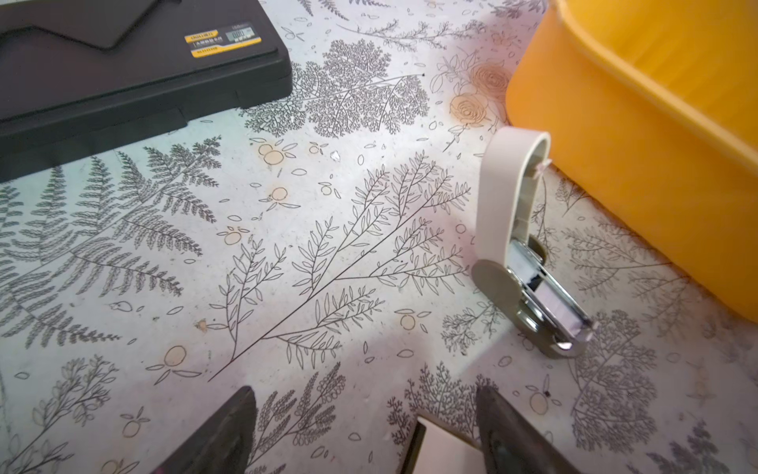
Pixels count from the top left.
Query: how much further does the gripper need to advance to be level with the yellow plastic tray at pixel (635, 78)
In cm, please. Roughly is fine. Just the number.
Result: 8
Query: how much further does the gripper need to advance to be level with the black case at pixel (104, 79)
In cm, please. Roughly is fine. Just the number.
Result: 10
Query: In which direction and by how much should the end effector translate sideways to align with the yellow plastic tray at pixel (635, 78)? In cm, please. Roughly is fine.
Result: 12 right
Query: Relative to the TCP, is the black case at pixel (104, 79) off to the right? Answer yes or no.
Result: no
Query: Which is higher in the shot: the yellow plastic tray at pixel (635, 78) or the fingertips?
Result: the yellow plastic tray at pixel (635, 78)
